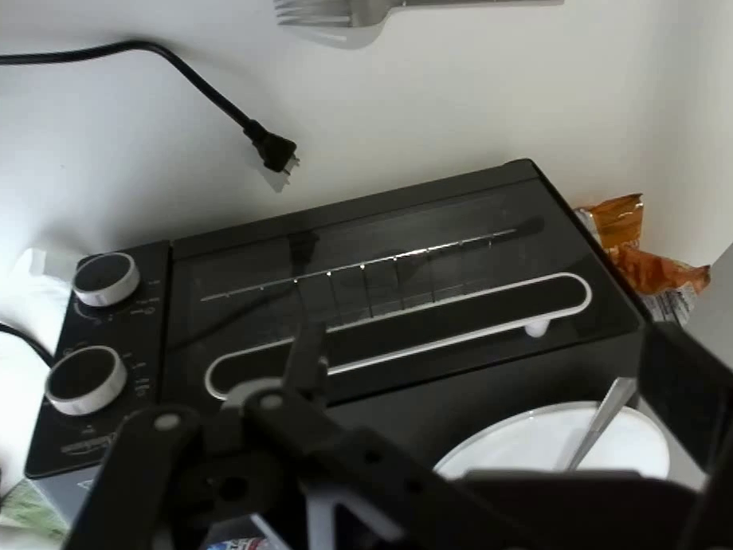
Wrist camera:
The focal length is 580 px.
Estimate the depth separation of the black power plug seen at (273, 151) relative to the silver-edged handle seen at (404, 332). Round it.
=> 13 centimeters.
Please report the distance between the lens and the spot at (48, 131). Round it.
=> 42 centimeters.
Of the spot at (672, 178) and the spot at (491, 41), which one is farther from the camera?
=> The spot at (672, 178).
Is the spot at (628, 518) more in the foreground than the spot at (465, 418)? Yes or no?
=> Yes.
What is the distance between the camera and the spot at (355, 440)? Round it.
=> 10 centimeters.
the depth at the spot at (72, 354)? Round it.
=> 36 centimeters.
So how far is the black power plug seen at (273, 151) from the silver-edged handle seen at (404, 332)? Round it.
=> 20 centimeters.
